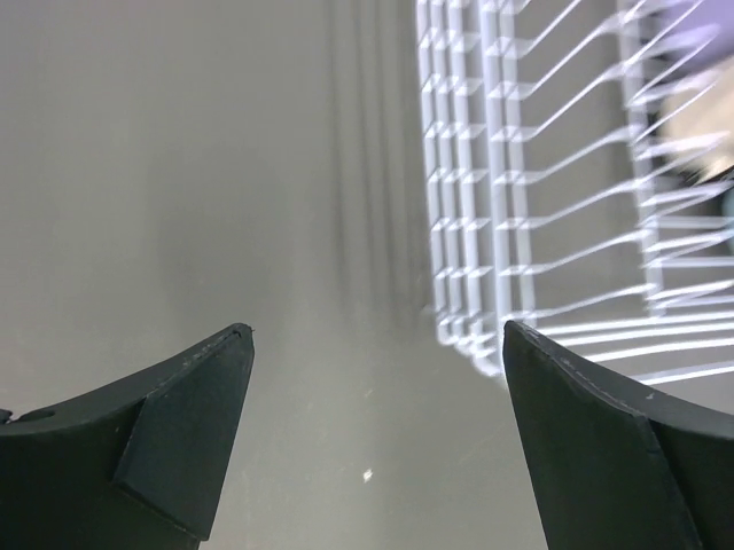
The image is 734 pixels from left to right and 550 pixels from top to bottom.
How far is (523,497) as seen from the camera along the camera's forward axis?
0.309 m

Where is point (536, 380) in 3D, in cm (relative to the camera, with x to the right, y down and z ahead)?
(4.3, 2.8, 11.8)

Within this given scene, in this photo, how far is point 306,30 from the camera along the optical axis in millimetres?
280

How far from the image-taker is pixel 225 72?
10.40 inches

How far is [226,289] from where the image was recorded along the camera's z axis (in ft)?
0.849

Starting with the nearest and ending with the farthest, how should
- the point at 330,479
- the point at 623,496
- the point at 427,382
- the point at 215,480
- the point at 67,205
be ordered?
1. the point at 623,496
2. the point at 215,480
3. the point at 67,205
4. the point at 330,479
5. the point at 427,382

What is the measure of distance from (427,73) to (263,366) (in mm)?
219

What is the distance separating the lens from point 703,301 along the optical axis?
0.366 meters

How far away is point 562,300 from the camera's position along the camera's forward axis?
32.6 cm

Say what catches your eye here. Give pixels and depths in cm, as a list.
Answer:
- table (173,172): 25.3 cm

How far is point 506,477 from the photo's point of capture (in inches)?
12.04

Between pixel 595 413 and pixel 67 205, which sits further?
pixel 67 205

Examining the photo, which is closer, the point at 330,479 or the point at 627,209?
the point at 330,479

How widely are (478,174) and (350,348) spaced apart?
0.486 ft

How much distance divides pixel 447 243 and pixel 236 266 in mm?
136

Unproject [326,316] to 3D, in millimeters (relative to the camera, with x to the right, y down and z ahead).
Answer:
(-29, 25, 275)

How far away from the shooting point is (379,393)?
0.926 feet

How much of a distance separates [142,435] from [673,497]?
0.287 feet
